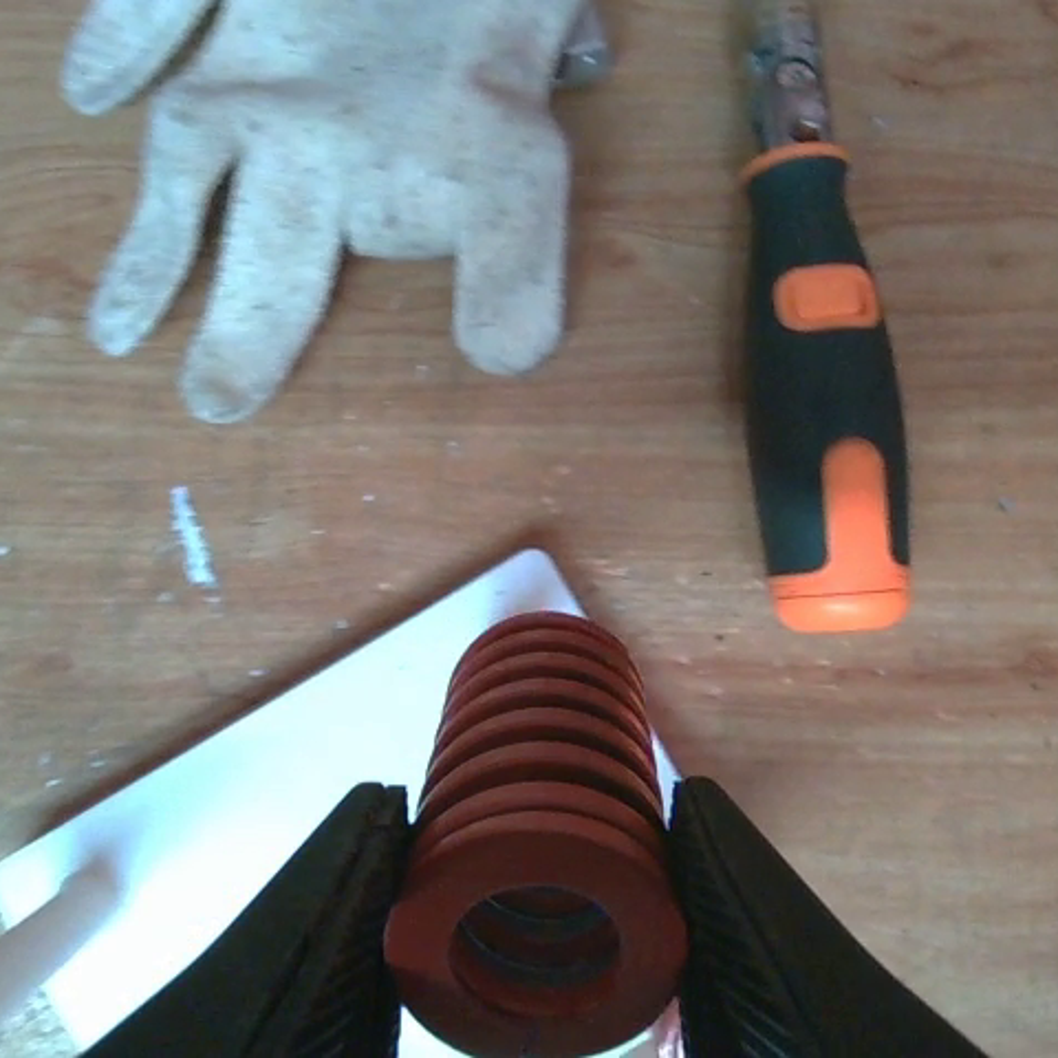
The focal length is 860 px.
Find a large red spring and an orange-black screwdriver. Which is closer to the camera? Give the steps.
Large red spring: at (536, 931), depth: about 9.2 cm
Orange-black screwdriver: at (827, 441), depth: about 19.5 cm
Depths: 9.2 < 19.5
Closer: large red spring
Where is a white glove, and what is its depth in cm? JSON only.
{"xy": [371, 126], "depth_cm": 19.7}
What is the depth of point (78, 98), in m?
0.22
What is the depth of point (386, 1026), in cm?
8.2
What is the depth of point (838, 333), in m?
0.20
